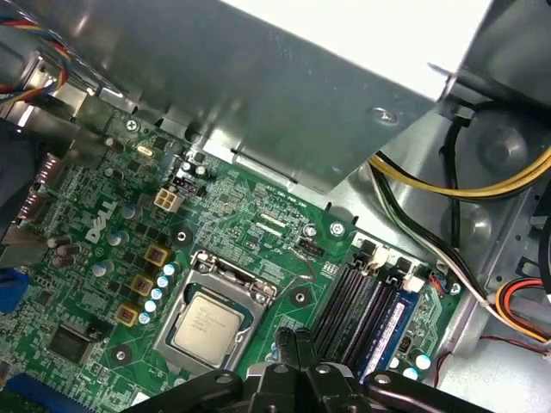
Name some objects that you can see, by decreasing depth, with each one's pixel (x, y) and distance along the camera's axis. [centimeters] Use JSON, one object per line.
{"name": "black cable", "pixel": [447, 152], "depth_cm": 20.3}
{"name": "black cable", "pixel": [535, 112], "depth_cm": 19.8}
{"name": "green computer motherboard", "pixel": [87, 326], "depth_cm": 19.3}
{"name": "silver CPU processor", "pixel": [219, 305], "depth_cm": 18.7}
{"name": "blue RAM module", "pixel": [24, 385], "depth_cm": 18.5}
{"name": "blue RAM module", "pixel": [387, 335], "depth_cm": 16.7}
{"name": "yellow cable", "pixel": [529, 175], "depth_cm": 12.8}

